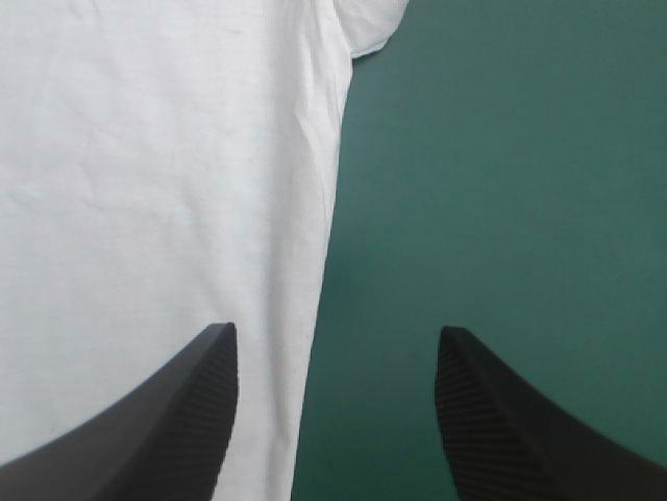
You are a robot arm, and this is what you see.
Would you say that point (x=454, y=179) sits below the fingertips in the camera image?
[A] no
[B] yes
[A] no
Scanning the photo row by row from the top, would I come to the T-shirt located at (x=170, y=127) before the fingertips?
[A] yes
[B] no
[A] yes
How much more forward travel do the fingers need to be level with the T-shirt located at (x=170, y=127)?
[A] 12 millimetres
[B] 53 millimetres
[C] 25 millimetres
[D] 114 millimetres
[D] 114 millimetres
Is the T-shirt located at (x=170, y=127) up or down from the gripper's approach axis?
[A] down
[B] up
[B] up
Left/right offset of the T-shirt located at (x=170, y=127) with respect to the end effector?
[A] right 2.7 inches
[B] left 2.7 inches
[B] left 2.7 inches
